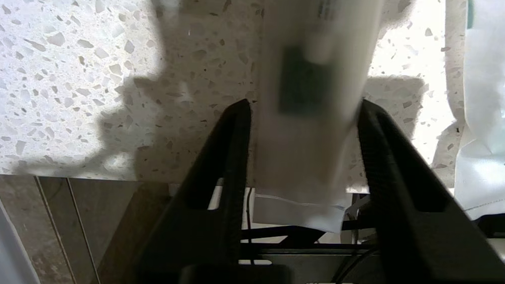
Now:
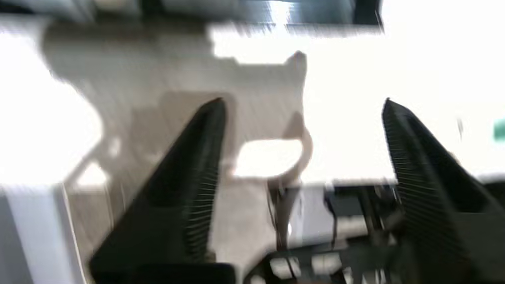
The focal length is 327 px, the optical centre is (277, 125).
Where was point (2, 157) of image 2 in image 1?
out of view
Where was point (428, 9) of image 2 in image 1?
out of view
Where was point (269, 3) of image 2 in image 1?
out of view
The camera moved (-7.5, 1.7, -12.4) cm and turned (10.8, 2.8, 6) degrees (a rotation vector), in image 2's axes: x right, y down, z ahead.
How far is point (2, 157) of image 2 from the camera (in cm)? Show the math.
Match in image 1: out of view, so can't triangulate
Depth ≈ 22.5 cm
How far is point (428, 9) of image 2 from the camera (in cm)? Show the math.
Match in image 1: out of view, so can't triangulate
Depth ≈ 22.5 cm
